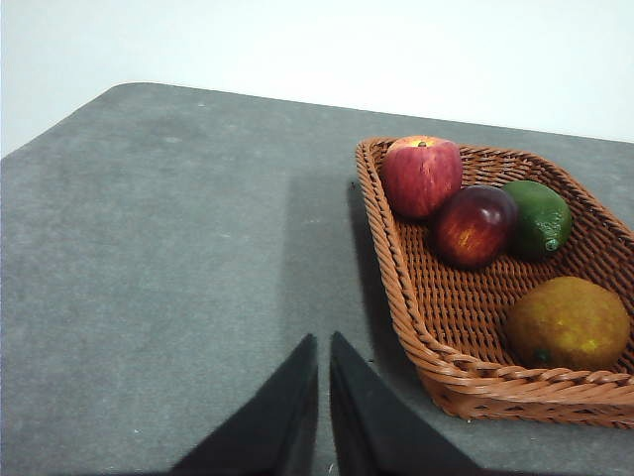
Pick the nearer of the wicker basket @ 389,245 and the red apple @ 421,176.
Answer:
The wicker basket
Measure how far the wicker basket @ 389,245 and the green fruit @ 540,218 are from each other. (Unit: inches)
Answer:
Around 6 in
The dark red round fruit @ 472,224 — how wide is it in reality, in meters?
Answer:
Around 0.07 m
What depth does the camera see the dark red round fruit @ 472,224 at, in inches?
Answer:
Around 13 in
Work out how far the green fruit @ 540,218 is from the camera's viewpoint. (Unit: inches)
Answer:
Around 14 in
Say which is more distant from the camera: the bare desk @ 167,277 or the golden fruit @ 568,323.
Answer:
The bare desk
